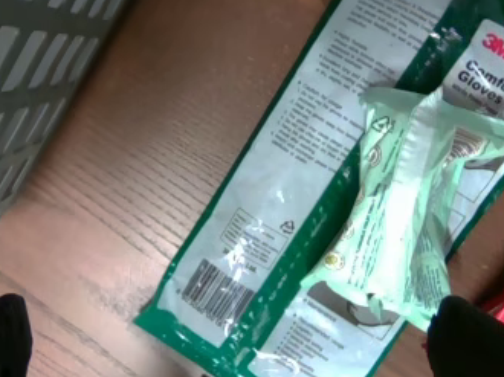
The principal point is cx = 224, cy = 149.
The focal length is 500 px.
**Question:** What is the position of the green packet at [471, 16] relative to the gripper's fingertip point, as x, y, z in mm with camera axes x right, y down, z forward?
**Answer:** 132, -104, 165

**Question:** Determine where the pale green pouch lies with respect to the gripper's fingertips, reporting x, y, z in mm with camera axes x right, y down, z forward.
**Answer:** 97, -39, 140

